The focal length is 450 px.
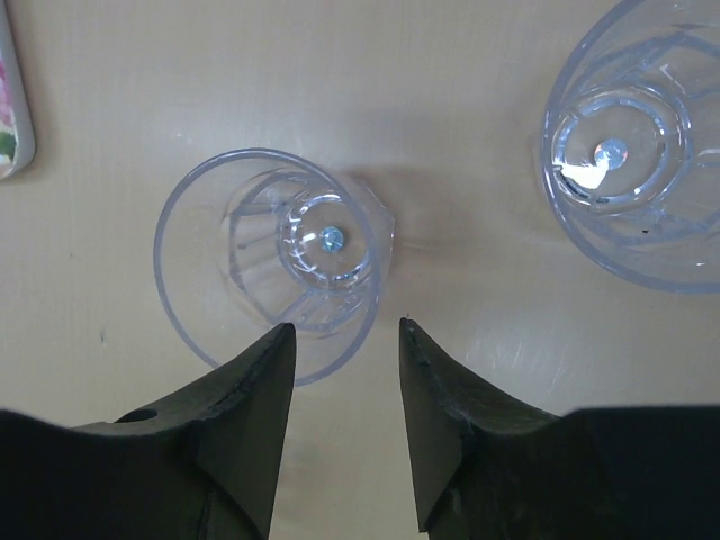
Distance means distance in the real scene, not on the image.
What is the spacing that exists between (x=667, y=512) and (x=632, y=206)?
20.3 centimetres

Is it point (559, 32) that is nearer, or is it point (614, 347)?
point (559, 32)

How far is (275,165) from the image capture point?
0.234 meters

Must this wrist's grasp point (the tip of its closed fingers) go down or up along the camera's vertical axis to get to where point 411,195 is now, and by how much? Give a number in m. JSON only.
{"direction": "up", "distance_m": 0.058}

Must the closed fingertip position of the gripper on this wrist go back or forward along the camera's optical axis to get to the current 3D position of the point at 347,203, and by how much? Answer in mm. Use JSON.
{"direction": "forward", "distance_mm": 80}

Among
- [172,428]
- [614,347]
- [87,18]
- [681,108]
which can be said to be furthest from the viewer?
[87,18]

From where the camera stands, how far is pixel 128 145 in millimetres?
251

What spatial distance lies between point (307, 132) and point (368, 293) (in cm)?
8.9

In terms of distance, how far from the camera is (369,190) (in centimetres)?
22.5

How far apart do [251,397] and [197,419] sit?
0.061 feet

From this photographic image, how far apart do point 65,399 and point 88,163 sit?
0.167 m

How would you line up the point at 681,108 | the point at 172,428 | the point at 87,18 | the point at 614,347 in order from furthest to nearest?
1. the point at 87,18
2. the point at 614,347
3. the point at 681,108
4. the point at 172,428

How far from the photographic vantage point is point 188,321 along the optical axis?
0.268 metres

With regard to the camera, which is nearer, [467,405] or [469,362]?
[467,405]

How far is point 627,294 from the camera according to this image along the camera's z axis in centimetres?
20.8

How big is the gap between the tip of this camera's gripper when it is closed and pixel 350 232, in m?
0.092

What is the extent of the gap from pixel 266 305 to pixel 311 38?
141mm

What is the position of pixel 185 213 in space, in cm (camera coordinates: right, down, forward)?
(-10.1, -3.4, 25.2)

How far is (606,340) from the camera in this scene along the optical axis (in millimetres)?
215

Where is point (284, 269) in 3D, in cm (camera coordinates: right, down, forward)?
(-4.3, -0.2, 24.6)

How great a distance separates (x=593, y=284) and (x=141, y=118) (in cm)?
25.3

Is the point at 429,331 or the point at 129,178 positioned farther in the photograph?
the point at 129,178

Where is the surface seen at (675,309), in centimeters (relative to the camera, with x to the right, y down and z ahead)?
(14.6, 1.7, 20.4)

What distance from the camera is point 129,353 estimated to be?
0.285 m

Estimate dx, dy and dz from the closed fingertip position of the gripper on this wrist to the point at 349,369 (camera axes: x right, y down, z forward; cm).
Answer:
(-0.2, 3.5, 10.1)

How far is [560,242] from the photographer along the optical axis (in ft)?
0.688

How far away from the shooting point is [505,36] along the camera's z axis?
0.643 feet
